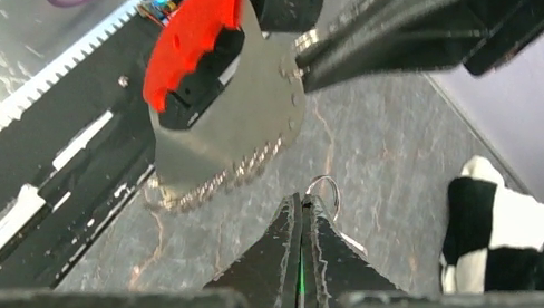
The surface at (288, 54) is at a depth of 7.0 inches.
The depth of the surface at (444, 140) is 28.4 inches.
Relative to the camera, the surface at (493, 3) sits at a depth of 7.1 inches.
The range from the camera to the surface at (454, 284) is 24.4 inches.
